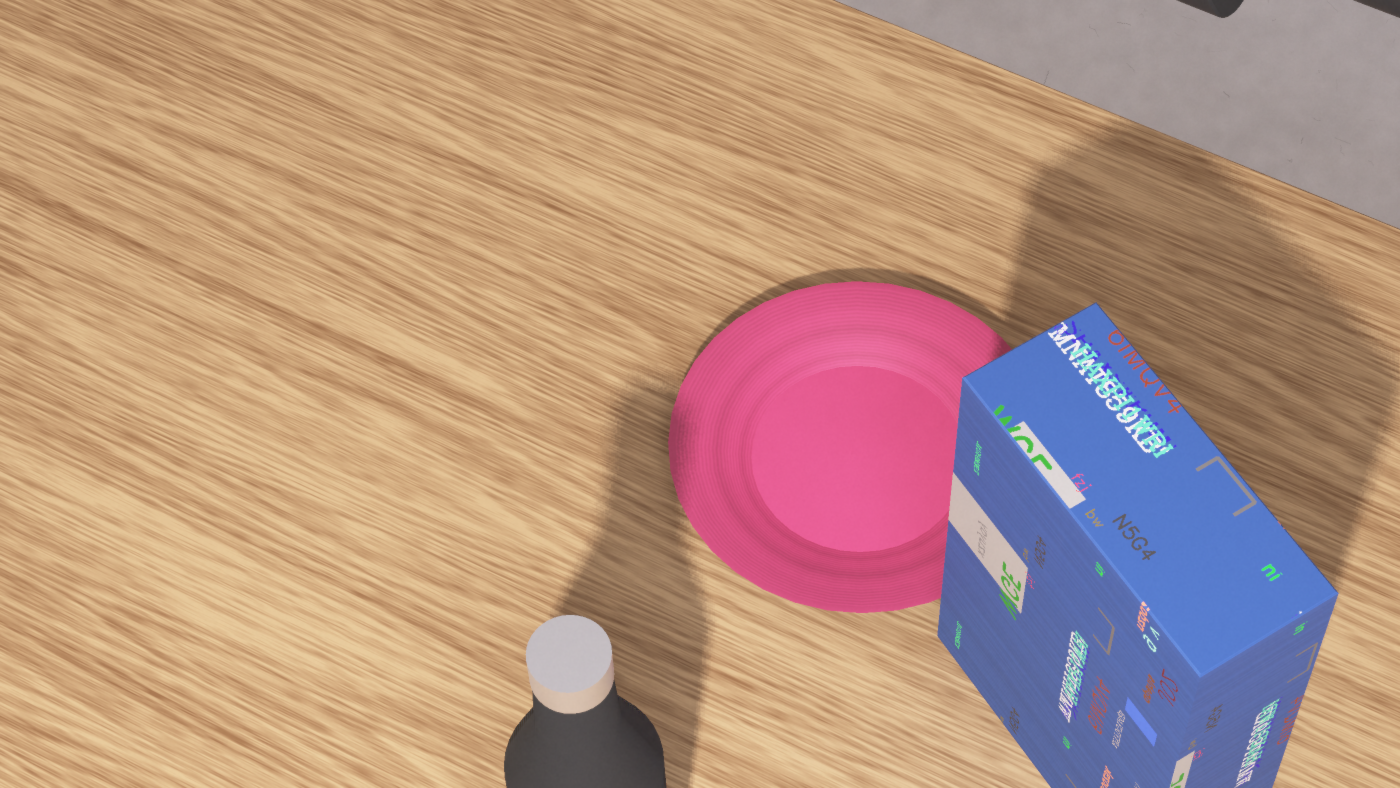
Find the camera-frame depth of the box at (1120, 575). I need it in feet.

approx. 3.6 ft

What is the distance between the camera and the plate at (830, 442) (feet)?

approx. 4.5 ft

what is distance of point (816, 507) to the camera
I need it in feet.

approx. 4.4 ft

